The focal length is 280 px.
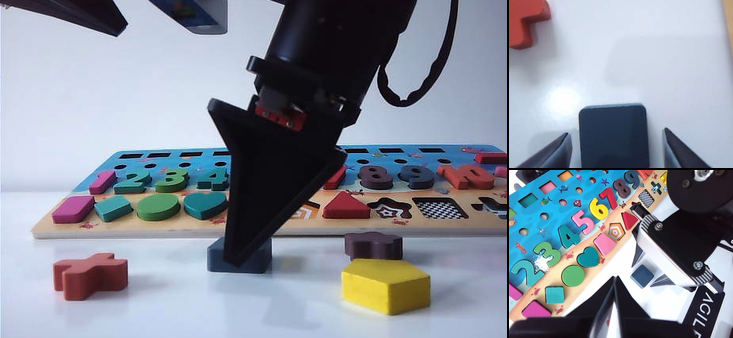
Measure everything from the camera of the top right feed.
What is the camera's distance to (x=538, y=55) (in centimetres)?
15.9

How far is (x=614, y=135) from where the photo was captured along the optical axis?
14.3 centimetres

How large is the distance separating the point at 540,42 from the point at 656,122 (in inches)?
3.05

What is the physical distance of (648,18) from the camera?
155 millimetres

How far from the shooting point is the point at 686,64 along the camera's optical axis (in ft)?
0.51

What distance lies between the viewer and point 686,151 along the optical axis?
95 mm

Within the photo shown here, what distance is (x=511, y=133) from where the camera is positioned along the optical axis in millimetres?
160

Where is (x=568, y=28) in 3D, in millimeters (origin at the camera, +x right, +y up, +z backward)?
(-29, 31, -158)

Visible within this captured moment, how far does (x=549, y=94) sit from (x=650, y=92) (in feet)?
0.18

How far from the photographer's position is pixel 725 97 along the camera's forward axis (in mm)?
151

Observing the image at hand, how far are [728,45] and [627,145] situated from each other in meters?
0.07

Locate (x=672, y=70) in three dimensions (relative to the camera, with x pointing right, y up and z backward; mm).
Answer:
(28, 8, -154)

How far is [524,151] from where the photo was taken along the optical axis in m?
0.16

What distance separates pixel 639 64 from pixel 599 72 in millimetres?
22

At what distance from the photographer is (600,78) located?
0.515 feet

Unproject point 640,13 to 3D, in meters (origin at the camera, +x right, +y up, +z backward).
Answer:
(0.011, 0.039, -0.155)

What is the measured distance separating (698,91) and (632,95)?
0.04 meters

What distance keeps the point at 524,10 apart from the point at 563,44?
0.085ft
